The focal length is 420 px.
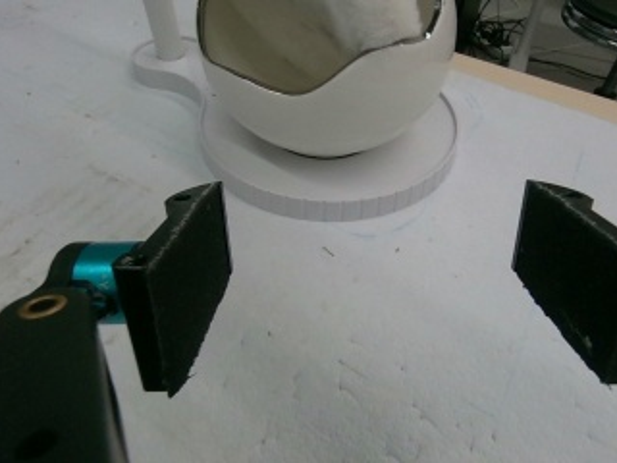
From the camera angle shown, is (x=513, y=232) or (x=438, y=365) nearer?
(x=438, y=365)

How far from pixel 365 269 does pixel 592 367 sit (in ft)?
0.43

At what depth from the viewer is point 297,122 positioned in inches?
7.79

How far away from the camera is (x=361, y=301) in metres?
0.19

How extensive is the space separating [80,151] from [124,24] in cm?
19.1

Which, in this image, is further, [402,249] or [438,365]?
[402,249]

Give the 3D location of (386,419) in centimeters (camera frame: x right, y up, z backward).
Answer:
(3.0, -7.2, -15.9)

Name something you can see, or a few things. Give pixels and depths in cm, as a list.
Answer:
- bowl (336, 87): 17.8 cm

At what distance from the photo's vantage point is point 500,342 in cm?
17.8

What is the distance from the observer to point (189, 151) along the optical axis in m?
0.27

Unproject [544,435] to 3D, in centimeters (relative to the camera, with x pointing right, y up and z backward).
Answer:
(9.0, -7.8, -15.3)

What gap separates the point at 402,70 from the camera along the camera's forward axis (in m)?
0.18

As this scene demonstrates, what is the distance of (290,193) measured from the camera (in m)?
0.23

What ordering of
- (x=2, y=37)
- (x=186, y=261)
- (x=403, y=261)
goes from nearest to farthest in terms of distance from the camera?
1. (x=186, y=261)
2. (x=403, y=261)
3. (x=2, y=37)

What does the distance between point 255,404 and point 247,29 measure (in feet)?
0.67

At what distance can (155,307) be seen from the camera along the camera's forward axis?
7.7 cm

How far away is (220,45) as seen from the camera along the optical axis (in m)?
0.23

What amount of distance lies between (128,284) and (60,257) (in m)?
0.02
